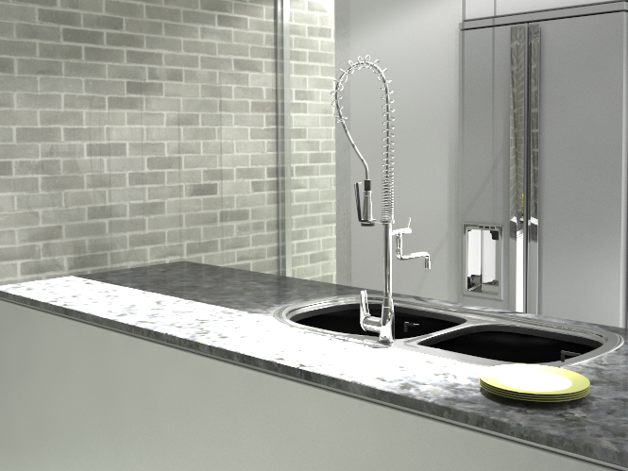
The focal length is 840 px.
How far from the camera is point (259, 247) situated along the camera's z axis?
5.51 m

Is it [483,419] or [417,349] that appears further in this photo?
[417,349]

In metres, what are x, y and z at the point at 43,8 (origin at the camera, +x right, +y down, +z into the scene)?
(-1.41, -1.18, 4.25)

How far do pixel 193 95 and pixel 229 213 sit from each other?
2.59 feet

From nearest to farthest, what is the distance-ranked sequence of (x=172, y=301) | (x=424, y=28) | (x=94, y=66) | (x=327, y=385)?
(x=327, y=385) → (x=172, y=301) → (x=424, y=28) → (x=94, y=66)

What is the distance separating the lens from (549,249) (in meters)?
3.53

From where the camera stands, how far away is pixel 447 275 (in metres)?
3.94

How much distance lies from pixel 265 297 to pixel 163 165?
230 cm

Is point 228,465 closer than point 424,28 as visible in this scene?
Yes

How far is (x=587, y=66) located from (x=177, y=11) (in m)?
2.52

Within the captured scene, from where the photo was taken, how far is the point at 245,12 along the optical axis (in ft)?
17.3

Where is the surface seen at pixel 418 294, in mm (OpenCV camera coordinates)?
(500, 278, 4062)

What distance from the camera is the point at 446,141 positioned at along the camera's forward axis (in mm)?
3873

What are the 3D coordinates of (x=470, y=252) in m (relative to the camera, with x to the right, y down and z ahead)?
(0.70, 0.07, 3.82)

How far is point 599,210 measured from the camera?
3.37 m

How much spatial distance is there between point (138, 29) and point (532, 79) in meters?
2.31

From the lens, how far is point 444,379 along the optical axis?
6.07ft

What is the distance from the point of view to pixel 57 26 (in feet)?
14.2

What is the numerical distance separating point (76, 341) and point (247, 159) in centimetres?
289

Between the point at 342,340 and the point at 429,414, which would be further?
the point at 342,340

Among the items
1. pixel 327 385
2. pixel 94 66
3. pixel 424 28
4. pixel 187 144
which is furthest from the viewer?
pixel 187 144

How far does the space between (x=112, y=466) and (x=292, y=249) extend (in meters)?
3.11

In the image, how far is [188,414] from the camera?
225 centimetres
